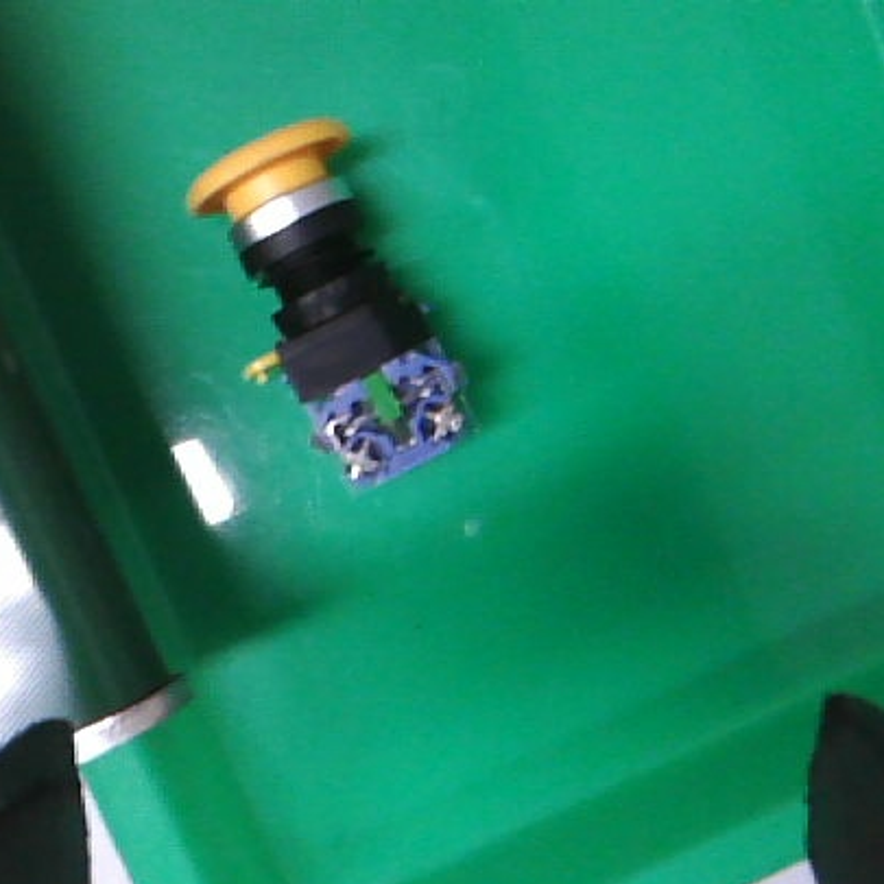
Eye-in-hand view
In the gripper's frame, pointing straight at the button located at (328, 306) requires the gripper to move up.
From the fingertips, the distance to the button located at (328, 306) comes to 13.9 cm.
